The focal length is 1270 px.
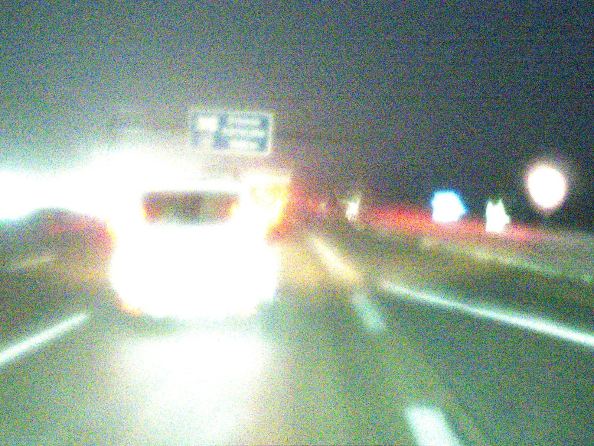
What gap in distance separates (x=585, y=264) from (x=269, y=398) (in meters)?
21.8

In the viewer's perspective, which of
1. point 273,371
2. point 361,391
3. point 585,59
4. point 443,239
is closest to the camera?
point 361,391

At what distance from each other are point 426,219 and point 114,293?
33366 mm

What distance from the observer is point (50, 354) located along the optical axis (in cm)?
1229

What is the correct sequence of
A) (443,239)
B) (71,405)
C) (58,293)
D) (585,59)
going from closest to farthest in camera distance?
(71,405)
(58,293)
(585,59)
(443,239)

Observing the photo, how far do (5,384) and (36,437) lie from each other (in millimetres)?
2496

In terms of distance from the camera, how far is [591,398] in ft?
33.2

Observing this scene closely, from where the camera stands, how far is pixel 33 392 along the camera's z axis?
10272mm

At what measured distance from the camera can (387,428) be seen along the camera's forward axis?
8.77m

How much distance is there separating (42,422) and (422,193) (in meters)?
38.0

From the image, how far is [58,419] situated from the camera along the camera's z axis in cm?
893

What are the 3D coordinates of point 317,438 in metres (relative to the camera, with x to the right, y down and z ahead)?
(0.14, 1.40, 8.38)

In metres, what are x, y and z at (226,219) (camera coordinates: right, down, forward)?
(-0.75, -0.04, 13.57)

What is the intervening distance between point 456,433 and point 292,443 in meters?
1.22

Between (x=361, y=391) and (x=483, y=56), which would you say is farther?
(x=483, y=56)

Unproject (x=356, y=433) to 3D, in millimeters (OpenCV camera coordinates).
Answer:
(398, 1384, 8445)

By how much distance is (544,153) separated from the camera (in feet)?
101

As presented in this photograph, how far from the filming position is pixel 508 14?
30677 millimetres

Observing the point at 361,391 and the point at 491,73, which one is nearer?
the point at 361,391

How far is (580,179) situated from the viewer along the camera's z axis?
30.6m

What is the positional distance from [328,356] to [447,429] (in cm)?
411

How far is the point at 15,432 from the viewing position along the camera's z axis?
8.38 metres
